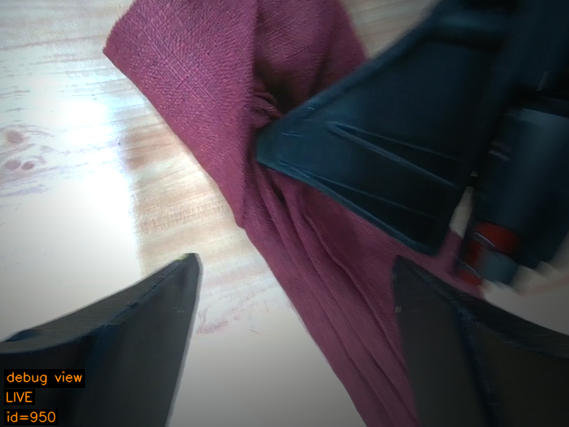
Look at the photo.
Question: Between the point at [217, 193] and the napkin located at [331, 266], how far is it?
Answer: Just about 2.7 inches.

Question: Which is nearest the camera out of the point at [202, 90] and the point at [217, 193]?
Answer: Pretty sure it's the point at [202, 90].

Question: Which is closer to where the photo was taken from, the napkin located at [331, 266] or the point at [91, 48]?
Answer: The point at [91, 48] is closer.

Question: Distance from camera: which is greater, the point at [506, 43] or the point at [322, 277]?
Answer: The point at [322, 277].

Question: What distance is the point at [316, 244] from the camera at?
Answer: Roughly 7.4 inches from the viewpoint.

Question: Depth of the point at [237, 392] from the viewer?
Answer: 8.1 inches from the camera.

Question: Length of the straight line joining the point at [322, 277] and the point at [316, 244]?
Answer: It comes to 0.7 inches.

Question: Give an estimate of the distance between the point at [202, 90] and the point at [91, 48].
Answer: That's roughly 1.9 inches.

